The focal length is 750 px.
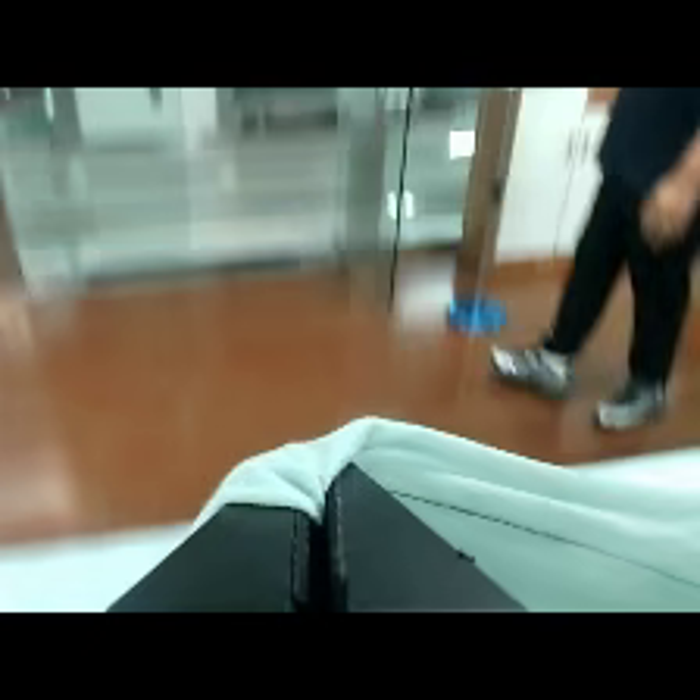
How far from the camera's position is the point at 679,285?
4.922ft

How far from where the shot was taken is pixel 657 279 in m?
1.49
